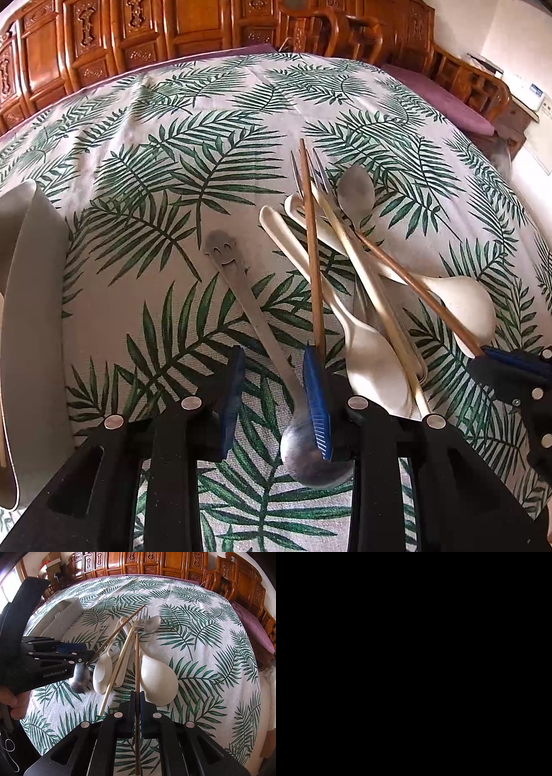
Does the pale chopstick at x=119, y=664 lie farther from the camera than the metal fork at x=140, y=625?
A) Yes
B) No

B

depth check: the small steel spoon at x=153, y=624 vs the spot at pixel x=163, y=731, which is farther
A) the small steel spoon at x=153, y=624
B) the spot at pixel x=163, y=731

A

Can you tell if the spot at pixel x=153, y=595 is closer to the camera than the large white ladle-spoon at x=158, y=679?
A) No
B) Yes

A

Which one is closer to the lens, the spot at pixel x=74, y=611 or the spot at pixel x=212, y=713, in this image?
A) the spot at pixel x=212, y=713
B) the spot at pixel x=74, y=611

A

I need to know which of the spot at pixel x=204, y=677 and the spot at pixel x=218, y=613 is farther from the camera.
A) the spot at pixel x=204, y=677
B) the spot at pixel x=218, y=613

B

